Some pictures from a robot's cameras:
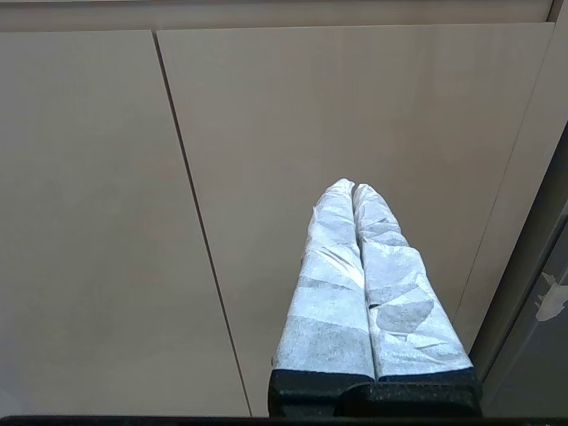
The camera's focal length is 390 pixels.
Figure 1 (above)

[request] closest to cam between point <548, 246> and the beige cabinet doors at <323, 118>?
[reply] The beige cabinet doors at <323, 118>.
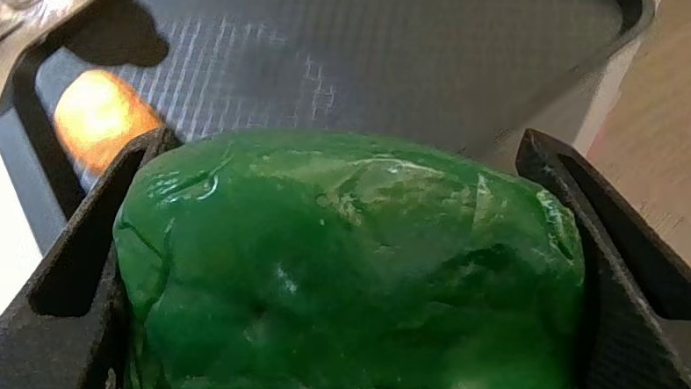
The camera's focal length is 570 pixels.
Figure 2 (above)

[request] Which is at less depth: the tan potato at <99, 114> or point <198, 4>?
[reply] The tan potato at <99, 114>.
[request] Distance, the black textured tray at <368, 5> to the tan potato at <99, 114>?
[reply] 0.202 m.
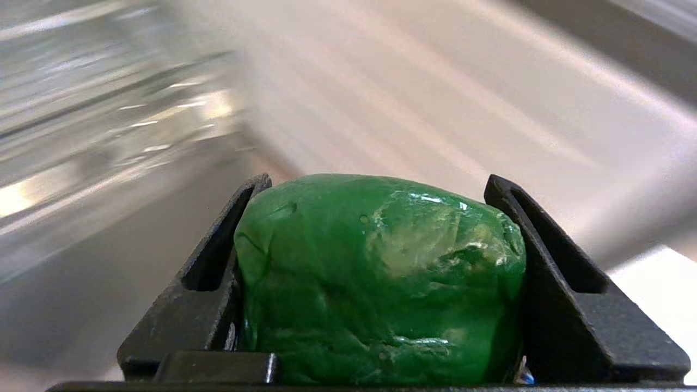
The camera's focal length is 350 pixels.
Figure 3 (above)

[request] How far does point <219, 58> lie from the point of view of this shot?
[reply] 0.412 m.
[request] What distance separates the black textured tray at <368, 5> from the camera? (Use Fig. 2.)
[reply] 0.406 m.
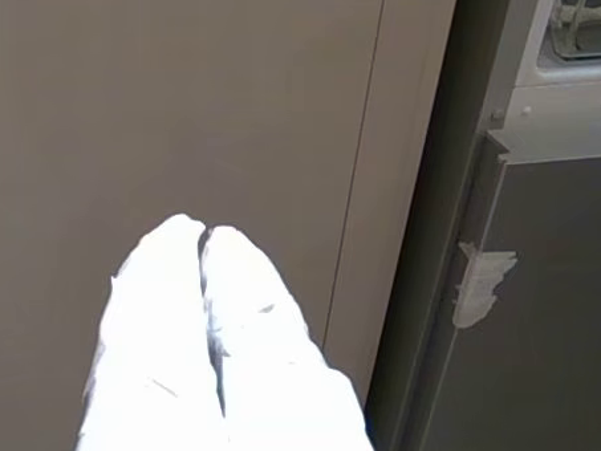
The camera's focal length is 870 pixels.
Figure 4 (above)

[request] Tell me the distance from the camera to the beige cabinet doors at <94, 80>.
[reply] 0.636 m.
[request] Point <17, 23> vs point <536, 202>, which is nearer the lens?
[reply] Point <17, 23>.
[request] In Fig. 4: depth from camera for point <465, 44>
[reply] 0.755 m.
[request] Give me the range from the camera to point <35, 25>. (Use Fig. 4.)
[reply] 0.597 m.
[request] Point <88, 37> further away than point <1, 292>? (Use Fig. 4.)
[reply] No.
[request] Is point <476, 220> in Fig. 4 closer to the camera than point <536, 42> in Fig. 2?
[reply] No.
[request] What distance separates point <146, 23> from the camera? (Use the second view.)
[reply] 0.437 m.
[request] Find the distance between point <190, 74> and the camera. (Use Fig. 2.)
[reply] 0.412 m.
